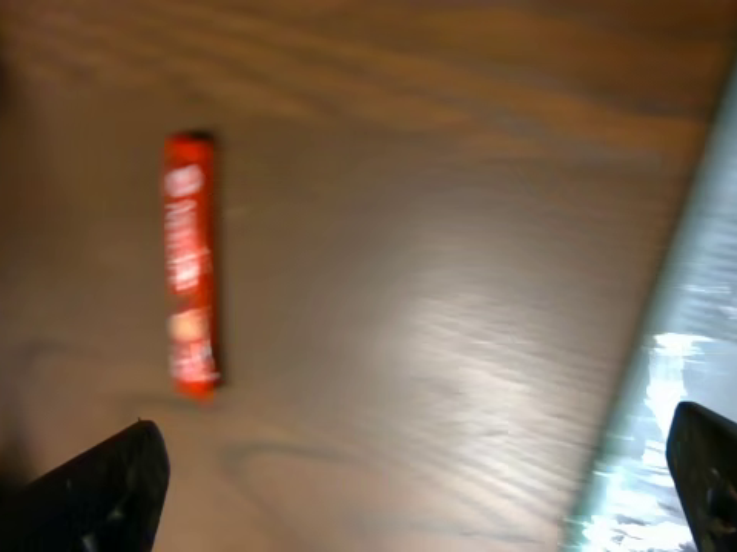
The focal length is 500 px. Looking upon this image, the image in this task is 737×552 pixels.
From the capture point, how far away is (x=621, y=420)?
203 millimetres

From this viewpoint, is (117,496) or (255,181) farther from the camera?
(255,181)

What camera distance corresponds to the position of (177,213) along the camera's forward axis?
283mm

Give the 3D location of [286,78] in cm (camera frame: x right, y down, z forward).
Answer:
(-3.8, -9.3, 23.6)

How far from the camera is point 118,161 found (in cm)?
30.2

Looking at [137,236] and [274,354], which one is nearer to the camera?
[274,354]

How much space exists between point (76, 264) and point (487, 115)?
0.29 metres

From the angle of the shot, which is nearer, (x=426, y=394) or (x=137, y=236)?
(x=426, y=394)

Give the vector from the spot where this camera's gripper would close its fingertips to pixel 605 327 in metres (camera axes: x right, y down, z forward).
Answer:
(0.090, -0.013, 0.102)

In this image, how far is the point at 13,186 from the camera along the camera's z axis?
13.96 inches

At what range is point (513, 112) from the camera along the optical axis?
0.19m

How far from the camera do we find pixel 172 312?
31.4 centimetres

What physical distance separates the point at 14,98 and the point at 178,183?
146 millimetres

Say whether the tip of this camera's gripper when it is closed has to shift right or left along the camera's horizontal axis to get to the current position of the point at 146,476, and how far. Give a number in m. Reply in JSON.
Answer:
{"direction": "left", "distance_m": 0.045}

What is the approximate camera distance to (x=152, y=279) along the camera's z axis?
1.033 feet

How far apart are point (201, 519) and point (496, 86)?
340 millimetres

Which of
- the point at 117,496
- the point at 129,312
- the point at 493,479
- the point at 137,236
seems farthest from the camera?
the point at 129,312

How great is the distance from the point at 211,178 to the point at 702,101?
8.96 inches

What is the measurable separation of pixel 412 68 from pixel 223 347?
0.19m

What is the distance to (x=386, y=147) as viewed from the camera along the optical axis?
0.22 m

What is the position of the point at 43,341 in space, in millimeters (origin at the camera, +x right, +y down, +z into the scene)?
(-240, 48, 386)

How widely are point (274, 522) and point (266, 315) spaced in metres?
0.14

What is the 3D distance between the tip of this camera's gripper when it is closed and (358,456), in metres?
0.19

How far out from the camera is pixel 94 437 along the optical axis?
0.39m

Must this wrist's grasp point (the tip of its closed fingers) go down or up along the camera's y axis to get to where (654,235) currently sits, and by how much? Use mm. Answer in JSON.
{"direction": "up", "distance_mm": 50}

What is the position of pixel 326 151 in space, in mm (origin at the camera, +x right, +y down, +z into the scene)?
(-19, -59, 236)

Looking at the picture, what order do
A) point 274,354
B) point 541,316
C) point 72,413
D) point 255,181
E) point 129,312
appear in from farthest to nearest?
point 72,413
point 129,312
point 274,354
point 255,181
point 541,316
